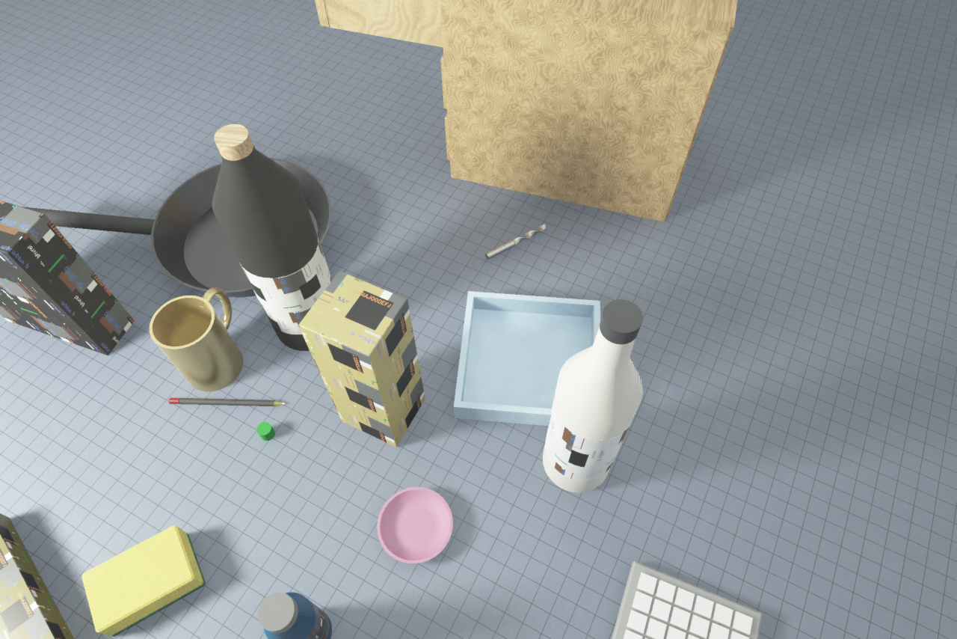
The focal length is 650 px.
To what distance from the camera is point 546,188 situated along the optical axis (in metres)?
0.948

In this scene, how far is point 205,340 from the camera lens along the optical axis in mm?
721

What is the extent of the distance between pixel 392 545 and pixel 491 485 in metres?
0.124

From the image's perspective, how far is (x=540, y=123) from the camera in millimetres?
853

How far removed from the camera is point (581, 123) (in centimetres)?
83.5

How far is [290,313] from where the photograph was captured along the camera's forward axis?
0.752 m

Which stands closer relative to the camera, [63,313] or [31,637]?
[31,637]

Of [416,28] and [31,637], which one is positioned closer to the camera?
[31,637]

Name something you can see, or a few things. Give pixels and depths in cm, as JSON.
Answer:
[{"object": "pen", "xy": [224, 402], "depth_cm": 78.0}, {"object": "tray", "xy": [518, 354], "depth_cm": 81.6}]

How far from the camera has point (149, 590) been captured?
641 mm

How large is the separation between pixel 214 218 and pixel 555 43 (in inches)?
20.95

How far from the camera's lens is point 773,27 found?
1180mm

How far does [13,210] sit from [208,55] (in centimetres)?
58.7

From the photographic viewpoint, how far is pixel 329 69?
3.696ft

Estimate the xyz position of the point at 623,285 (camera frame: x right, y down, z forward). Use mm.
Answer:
(194, -46, 876)

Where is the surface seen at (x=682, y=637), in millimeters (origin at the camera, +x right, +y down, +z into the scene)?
(197, 306, 630)

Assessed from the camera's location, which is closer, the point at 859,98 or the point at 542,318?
the point at 542,318

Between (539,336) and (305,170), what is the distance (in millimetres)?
413
